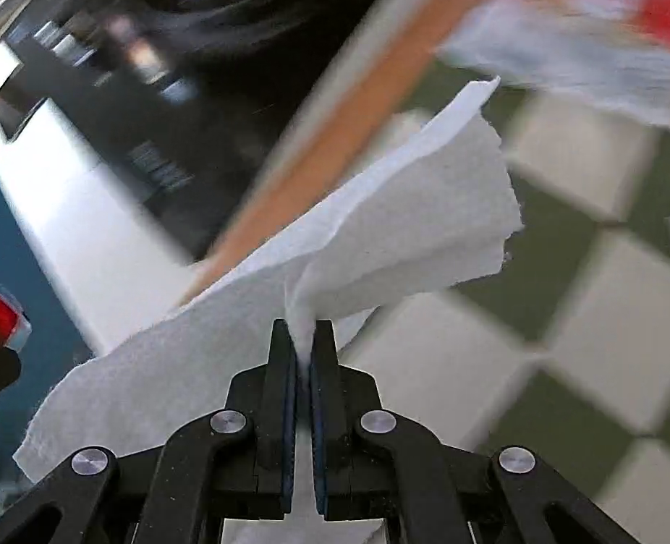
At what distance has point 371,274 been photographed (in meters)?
0.125

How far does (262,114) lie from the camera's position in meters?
0.334

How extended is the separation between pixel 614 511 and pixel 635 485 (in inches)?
0.72

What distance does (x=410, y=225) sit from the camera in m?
0.125

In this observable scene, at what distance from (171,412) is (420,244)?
0.092 m

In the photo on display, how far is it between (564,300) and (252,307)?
0.612 ft

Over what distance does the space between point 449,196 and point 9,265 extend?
1.021m

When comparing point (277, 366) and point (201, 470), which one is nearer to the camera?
point (201, 470)

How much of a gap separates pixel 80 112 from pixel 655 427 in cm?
58.4

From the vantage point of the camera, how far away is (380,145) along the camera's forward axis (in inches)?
11.28

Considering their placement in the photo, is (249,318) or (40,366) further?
(40,366)

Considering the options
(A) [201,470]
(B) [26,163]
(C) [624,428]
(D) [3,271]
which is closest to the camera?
(A) [201,470]

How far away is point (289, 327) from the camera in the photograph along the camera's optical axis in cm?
12.0

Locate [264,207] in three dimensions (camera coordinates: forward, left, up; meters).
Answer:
(0.301, 0.048, 0.043)

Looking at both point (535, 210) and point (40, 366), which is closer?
point (535, 210)

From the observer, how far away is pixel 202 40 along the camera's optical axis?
33.7cm

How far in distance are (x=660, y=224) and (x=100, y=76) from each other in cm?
54.8

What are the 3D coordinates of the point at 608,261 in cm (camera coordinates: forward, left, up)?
(23.1, -16.2, 0.1)

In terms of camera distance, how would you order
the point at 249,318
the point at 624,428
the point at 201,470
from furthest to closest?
the point at 624,428
the point at 249,318
the point at 201,470

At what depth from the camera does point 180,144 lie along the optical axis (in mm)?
357

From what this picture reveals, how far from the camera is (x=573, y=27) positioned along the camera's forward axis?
266mm

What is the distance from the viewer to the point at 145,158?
1.204 ft

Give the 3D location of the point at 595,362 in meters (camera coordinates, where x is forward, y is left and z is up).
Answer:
(0.220, -0.146, -0.055)
